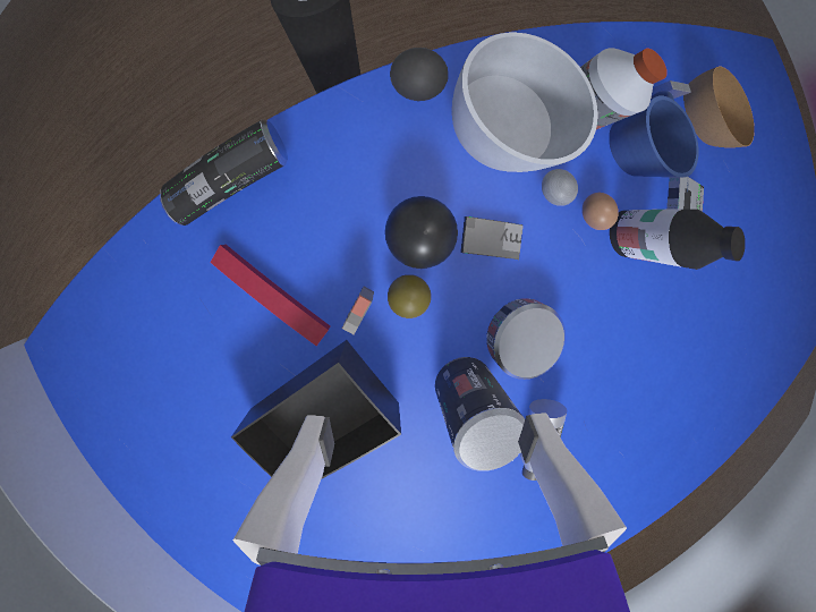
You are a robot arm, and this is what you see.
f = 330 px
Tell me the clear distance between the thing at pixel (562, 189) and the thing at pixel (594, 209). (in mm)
16
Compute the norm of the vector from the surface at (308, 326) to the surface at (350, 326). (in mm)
62
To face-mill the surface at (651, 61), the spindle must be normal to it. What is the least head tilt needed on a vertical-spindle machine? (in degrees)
1
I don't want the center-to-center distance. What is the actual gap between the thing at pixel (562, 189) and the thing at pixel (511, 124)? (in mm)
9
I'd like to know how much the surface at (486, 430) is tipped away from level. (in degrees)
0
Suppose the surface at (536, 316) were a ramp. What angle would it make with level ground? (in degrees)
0
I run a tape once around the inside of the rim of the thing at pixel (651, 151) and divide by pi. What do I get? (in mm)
84
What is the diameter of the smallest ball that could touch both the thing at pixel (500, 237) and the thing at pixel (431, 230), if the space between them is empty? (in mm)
19
